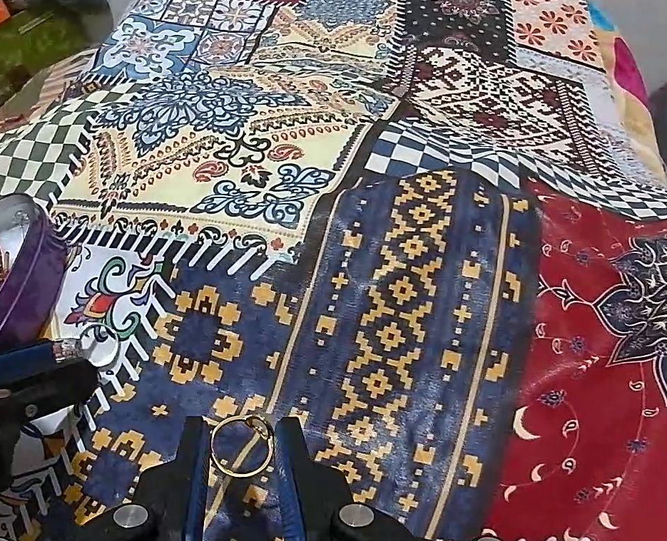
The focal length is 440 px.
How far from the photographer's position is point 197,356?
17.1 centimetres

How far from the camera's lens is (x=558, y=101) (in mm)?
426

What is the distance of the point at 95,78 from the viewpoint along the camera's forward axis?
0.457m

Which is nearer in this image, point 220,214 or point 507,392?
point 507,392

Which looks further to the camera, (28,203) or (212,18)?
(212,18)

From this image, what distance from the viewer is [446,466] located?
0.140m

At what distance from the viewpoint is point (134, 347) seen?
176 mm

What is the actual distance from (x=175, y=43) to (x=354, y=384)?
532mm

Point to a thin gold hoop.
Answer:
[241, 447]

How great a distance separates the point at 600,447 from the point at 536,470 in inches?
0.92

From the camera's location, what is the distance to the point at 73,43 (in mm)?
1361

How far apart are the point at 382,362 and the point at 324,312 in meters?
0.029

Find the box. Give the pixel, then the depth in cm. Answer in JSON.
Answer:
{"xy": [20, 294], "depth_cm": 16.6}

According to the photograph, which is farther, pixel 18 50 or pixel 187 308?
pixel 18 50

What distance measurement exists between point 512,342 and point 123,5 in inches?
71.02

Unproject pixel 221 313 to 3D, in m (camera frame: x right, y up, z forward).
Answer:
(-0.045, -0.018, 0.175)

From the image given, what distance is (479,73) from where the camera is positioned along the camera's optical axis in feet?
1.462

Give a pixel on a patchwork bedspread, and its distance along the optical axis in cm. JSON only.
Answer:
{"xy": [391, 280], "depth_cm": 17.0}

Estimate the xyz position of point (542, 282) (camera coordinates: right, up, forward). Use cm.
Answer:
(8.6, -0.2, 16.6)

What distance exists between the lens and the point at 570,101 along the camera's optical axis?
16.75 inches
